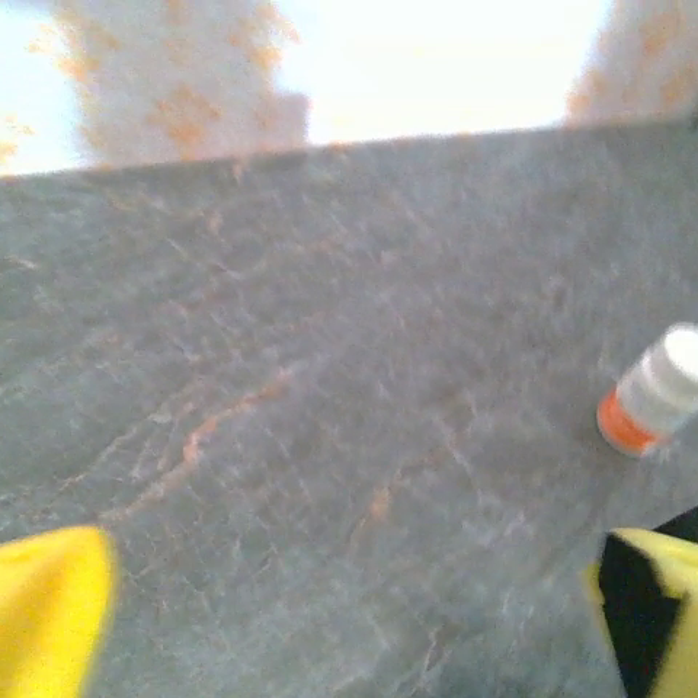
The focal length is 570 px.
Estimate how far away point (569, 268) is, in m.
0.485
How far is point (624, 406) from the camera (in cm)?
35.9
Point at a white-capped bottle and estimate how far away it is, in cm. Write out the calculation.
Position in the image: (669, 386)
Edge pixels: (635, 360), (693, 418)
Size in the image = sqrt((693 - 635)^2 + (418 - 360)^2) = 82 px
Real size: about 4.6 cm
Distance from the camera = focal length * real size / size in the image = 570 * 4.6 / 82 = 32.0 cm
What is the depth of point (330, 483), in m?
0.332
